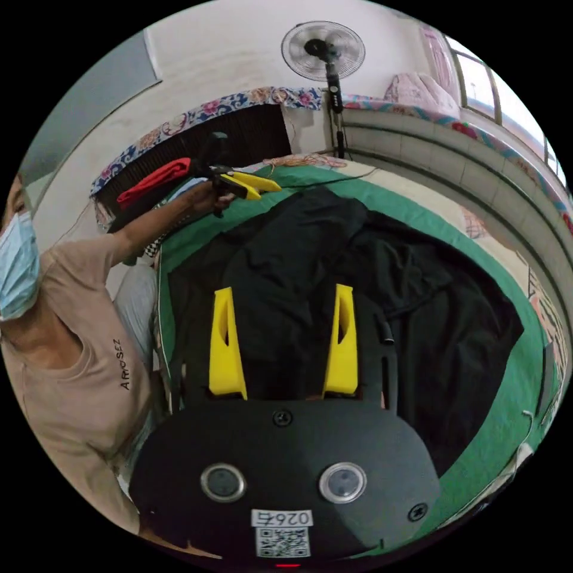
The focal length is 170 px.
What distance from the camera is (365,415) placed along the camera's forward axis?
0.140 feet

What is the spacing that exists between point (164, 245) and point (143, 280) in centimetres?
22.7

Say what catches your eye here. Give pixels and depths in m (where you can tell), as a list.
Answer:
- fan (323, 51)
- shirt (370, 287): 0.253 m

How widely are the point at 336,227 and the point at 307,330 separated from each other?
23.2cm

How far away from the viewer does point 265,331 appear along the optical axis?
245 millimetres

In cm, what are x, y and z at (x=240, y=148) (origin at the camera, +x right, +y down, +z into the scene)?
(-29.6, -90.0, 82.4)

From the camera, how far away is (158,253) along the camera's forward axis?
52.7 centimetres

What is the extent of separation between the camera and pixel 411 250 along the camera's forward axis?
10.55 inches

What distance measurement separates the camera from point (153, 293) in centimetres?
39.2

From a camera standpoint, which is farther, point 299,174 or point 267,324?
point 299,174

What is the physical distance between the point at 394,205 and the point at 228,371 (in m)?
0.52

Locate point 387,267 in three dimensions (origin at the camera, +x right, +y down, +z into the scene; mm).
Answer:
(178, -38, 263)

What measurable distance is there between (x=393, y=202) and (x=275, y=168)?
0.62 metres

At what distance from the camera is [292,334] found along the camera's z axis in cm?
24.3

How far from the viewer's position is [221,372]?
2.52 inches

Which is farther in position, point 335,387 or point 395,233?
point 395,233

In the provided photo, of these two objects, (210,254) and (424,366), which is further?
(210,254)

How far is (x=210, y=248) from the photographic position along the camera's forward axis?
408 mm
